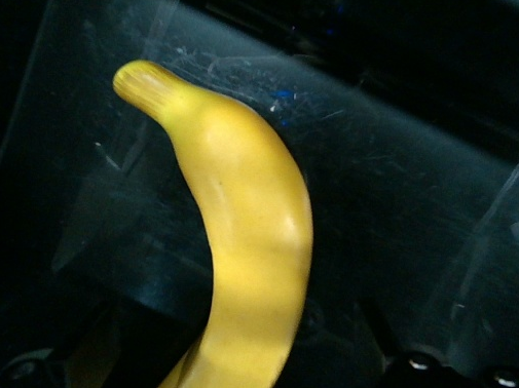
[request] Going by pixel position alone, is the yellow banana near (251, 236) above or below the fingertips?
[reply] above
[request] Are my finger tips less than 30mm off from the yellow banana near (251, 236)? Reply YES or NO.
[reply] NO
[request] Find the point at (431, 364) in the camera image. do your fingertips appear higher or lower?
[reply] higher
